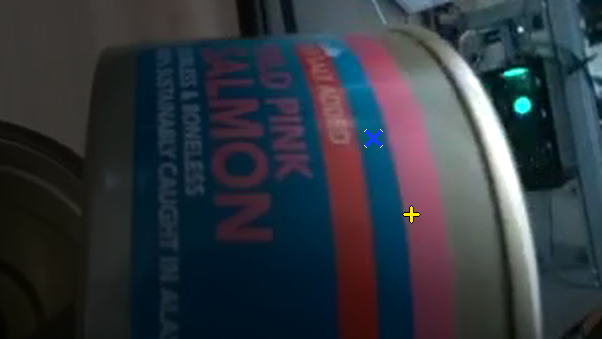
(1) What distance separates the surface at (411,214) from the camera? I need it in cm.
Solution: The camera is 7.4 centimeters from the surface at (411,214).
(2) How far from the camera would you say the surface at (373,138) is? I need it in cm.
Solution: 7.9 centimeters, roughly.
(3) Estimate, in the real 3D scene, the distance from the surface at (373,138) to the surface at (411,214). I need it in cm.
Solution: It comes to 1.1 centimeters.
